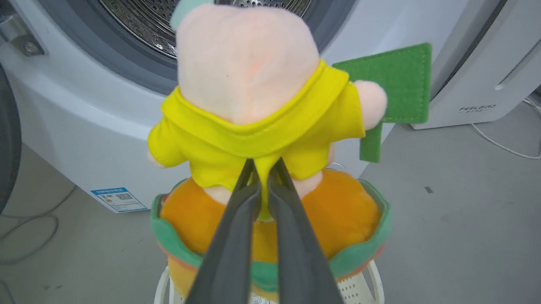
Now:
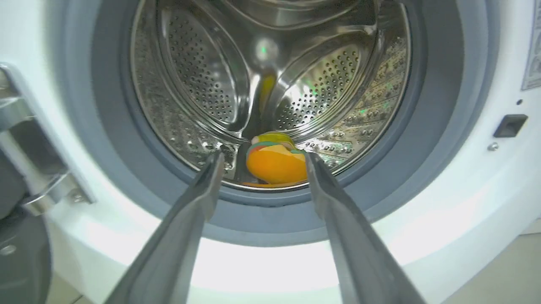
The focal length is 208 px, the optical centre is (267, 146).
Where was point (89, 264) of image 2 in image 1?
[57, 128]
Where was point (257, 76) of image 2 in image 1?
out of view
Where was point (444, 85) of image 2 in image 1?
out of view
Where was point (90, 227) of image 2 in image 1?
[49, 83]
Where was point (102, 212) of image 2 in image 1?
[57, 66]
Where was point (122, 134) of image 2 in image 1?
out of view
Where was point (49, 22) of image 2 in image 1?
out of view
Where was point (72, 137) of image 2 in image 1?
out of view
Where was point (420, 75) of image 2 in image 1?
out of view
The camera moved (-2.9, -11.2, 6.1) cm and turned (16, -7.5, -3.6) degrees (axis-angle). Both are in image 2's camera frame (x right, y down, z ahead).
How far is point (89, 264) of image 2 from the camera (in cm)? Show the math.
Match in image 1: (57, 128)
Lens distortion: too large to triangulate
Estimated depth ≈ 25.8 cm
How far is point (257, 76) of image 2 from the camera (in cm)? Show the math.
Match in image 1: out of view, so can't triangulate
Estimated depth ≈ 53.3 cm
